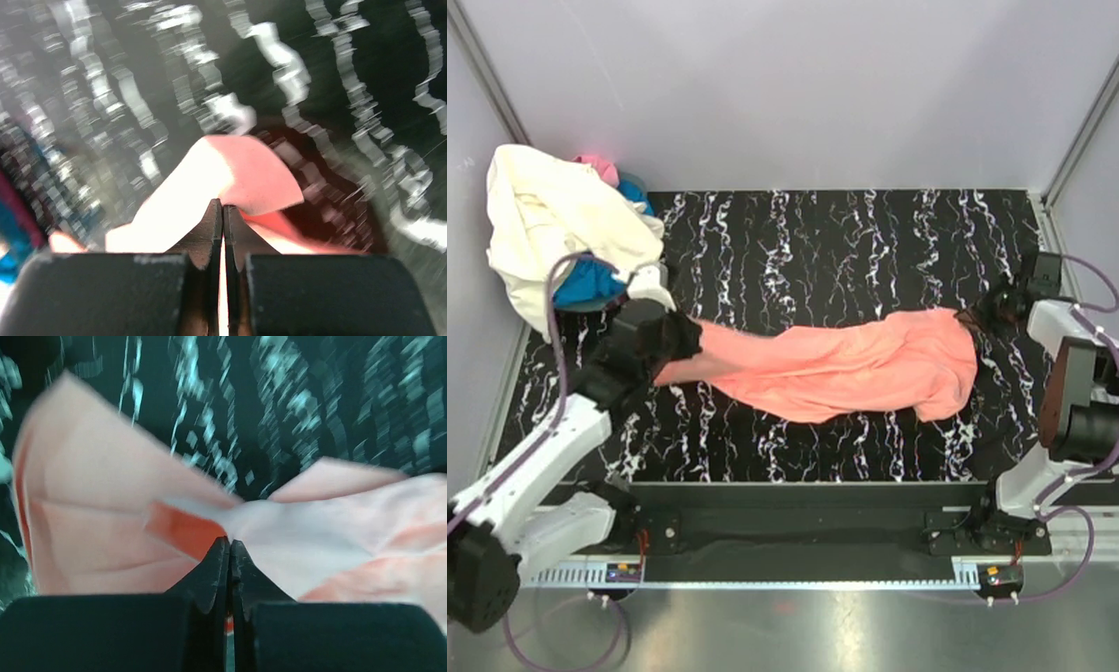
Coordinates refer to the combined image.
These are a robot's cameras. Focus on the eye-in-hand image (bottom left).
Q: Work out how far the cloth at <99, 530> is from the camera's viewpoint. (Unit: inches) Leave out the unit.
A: 10.5
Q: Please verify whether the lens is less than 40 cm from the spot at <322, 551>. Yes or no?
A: Yes.
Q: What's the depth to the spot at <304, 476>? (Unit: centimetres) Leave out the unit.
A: 33.7
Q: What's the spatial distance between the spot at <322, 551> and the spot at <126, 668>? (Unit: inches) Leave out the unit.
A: 11.9
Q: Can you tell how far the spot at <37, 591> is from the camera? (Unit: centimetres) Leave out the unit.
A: 24.5
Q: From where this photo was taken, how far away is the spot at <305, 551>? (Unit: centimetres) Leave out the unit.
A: 30.5
